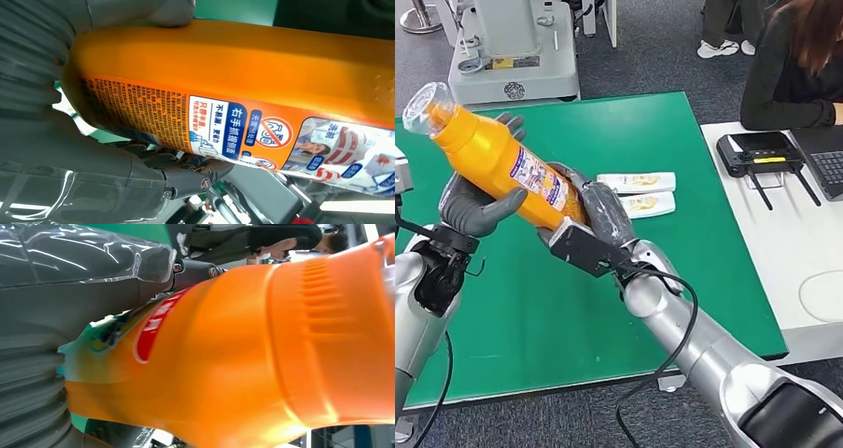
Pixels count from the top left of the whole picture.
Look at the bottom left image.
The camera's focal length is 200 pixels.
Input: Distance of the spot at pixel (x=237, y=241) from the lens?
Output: Around 163.2 centimeters.
